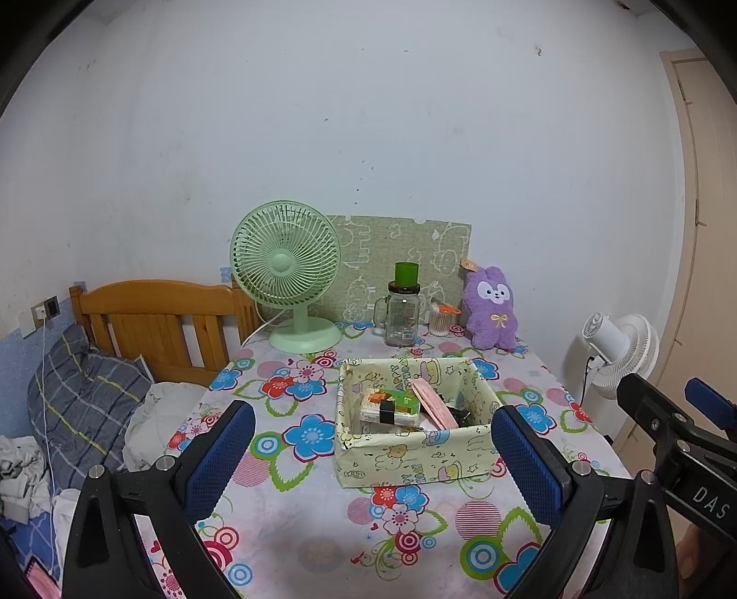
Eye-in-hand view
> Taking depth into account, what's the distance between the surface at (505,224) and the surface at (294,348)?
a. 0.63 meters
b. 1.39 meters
a
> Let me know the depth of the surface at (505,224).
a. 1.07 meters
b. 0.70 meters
b
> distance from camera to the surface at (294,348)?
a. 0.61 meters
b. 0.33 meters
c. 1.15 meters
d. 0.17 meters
a
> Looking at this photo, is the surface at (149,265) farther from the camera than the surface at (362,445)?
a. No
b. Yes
b
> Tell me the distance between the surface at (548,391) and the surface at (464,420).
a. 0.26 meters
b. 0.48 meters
a
